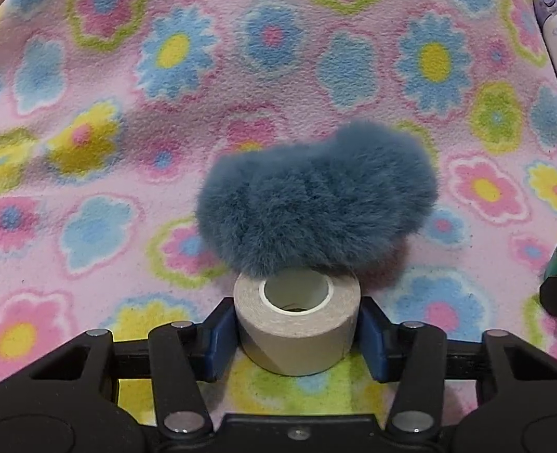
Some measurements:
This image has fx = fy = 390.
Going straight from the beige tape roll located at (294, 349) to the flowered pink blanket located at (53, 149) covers 208 millimetres.
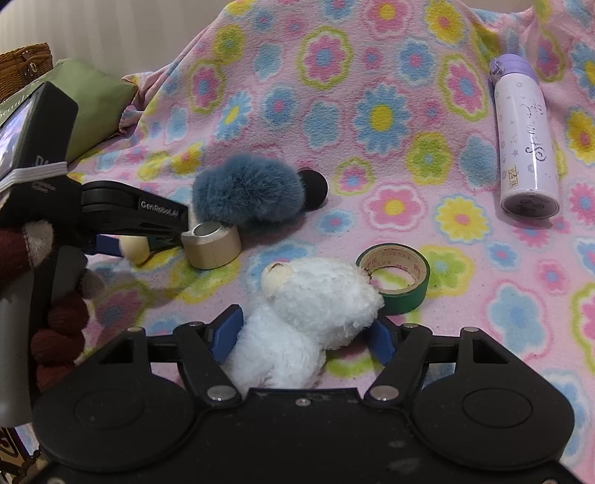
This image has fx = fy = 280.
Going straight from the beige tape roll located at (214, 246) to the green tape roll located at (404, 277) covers 142 millimetres.
